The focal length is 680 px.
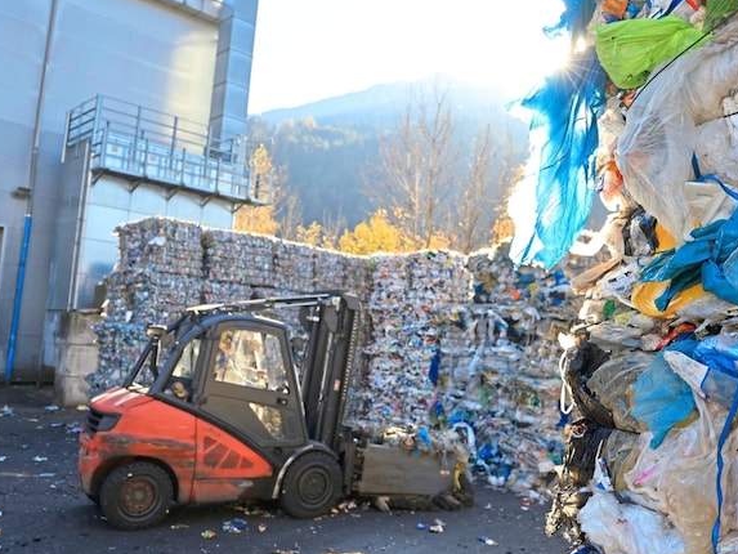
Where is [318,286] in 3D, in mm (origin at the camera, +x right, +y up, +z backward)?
(-920, -178, -12691)

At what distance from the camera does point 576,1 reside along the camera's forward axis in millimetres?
3032

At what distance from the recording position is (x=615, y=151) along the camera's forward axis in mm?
2730

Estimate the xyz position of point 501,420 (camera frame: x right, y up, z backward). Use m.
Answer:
(1.76, -1.90, -8.88)

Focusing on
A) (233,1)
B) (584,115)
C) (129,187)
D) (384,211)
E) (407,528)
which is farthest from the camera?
(384,211)

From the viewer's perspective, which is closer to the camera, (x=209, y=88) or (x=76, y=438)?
(x=76, y=438)

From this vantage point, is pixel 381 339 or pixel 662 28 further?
pixel 381 339

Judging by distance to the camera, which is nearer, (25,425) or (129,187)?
(25,425)

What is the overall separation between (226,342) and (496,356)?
13.7ft

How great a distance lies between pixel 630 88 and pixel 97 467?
5.17 meters

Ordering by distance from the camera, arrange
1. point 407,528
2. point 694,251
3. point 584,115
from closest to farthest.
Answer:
1. point 694,251
2. point 584,115
3. point 407,528

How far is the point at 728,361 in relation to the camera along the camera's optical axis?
1999 mm

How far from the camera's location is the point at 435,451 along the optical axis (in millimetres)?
7136

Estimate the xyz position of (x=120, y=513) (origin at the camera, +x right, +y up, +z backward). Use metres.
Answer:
(-2.06, -1.97, -5.83)

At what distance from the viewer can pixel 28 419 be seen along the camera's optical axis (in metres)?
11.6

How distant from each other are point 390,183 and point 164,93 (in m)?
10.0

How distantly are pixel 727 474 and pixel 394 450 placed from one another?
5.14 metres

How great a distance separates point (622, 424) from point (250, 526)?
4610 mm

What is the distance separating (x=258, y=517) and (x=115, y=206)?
1029 centimetres

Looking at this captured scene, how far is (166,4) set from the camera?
60.2 feet

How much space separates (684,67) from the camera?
2.32 m

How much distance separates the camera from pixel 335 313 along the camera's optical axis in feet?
23.3

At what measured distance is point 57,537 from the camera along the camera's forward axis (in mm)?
5640
